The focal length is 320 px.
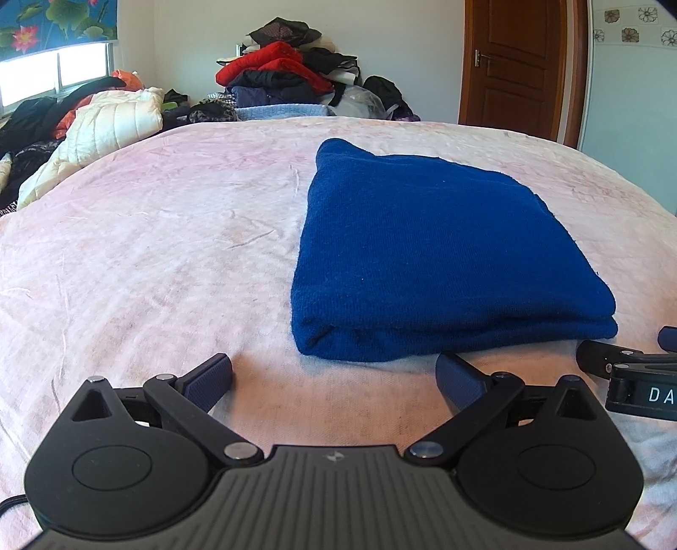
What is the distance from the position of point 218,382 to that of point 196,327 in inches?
2.36

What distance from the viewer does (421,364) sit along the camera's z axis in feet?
0.495

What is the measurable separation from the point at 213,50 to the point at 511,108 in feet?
7.883

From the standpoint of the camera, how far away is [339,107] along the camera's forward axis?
67.86 inches

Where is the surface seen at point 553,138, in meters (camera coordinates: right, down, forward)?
(1.749, -1.116, 1.899)

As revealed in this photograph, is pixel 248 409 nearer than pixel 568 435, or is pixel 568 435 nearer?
pixel 568 435

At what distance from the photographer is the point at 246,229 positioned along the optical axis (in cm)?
26.4

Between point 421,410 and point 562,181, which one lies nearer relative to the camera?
point 421,410

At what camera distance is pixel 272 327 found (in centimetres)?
17.9

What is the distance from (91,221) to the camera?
27.7 cm

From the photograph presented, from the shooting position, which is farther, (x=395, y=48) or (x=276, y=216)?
(x=395, y=48)

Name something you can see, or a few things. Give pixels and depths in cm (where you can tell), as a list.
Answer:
- blue garment (423,237)
- pink bedspread (148,262): 22.1 cm

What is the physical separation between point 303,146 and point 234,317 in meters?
0.366

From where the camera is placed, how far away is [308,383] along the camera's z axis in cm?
14.9

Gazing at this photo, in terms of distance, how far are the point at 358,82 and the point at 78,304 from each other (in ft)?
7.294

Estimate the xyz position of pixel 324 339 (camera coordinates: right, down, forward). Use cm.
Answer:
(-0.5, 3.0, 15.1)

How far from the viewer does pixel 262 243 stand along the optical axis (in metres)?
0.249

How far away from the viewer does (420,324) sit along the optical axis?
0.143 metres
